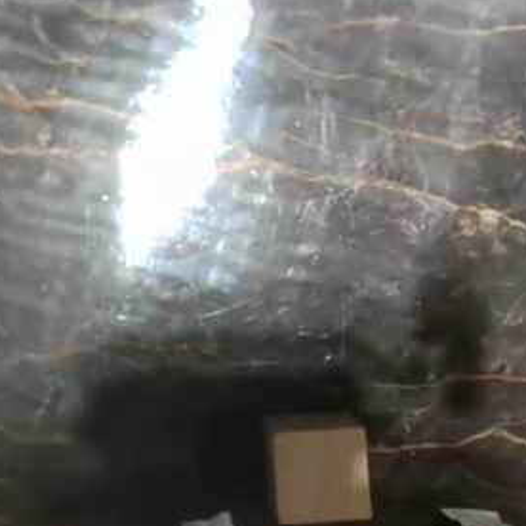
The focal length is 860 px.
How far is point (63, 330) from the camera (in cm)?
29.8
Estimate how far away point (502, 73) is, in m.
0.295
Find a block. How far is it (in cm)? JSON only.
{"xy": [317, 441], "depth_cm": 27.7}
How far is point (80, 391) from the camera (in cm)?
30.0
